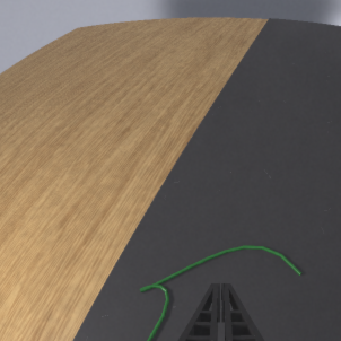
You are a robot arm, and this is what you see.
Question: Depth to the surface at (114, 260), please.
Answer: 123.1 centimetres

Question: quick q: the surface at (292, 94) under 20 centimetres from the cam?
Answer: no

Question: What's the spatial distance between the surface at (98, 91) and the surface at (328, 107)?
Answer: 242.7 centimetres

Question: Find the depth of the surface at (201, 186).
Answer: 31.7 centimetres

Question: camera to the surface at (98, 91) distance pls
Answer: 255.5 centimetres

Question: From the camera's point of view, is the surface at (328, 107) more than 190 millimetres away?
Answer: yes

